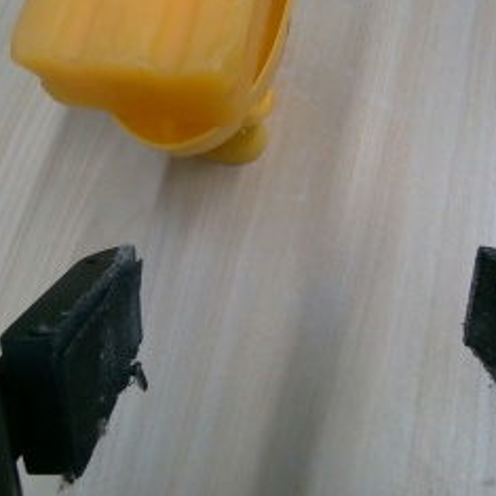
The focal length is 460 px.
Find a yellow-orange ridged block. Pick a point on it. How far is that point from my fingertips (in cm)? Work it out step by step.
Where the fingertips would meet: pixel (305, 271), depth ≈ 11.2 cm
Yellow-orange ridged block: pixel (163, 58), depth ≈ 12.9 cm
Forward = object depth − fingertip depth = 12.9 − 11.2 = 1.7 cm
Right of the fingertips ≈ -3.8 cm
Down from the fingertips ≈ -5.9 cm
Total distance = √(forward² + right² + down²) = √(1.7² + (-3.8)² + (-5.9)²) = 7.2 cm
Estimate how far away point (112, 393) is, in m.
0.083
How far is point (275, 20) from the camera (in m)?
0.157
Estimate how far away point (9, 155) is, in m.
0.227
